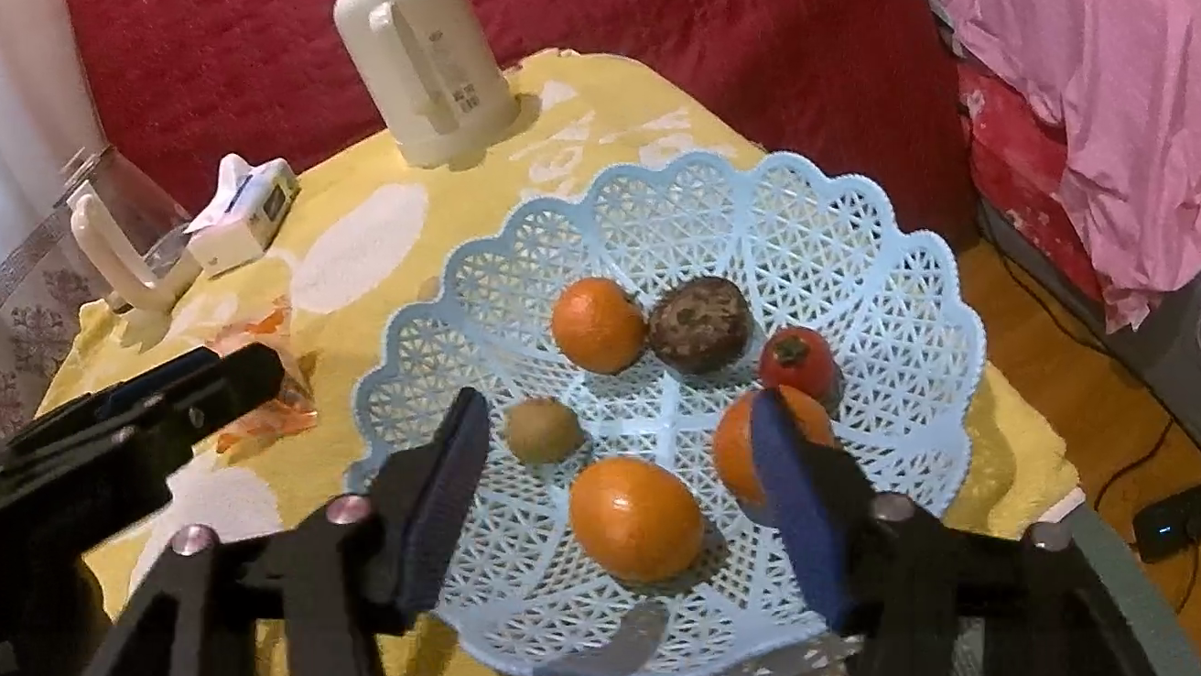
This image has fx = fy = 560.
Swinging the camera to the left, is the red persimmon-like fruit at (x=797, y=362) lost from view later or earlier than the middle of the current shot?
[A] earlier [B] later
[A] earlier
In image pixel coordinates, with x growing rightward, does the kiwi have a larger x value than the red persimmon-like fruit at (x=797, y=362)?
[A] yes [B] no
[B] no
